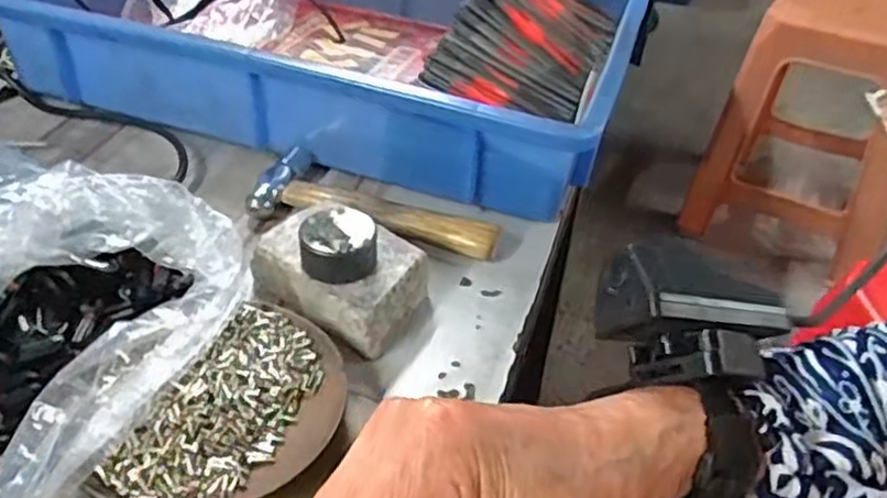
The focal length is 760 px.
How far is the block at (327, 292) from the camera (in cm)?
40.2
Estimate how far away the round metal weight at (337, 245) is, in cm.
38.5
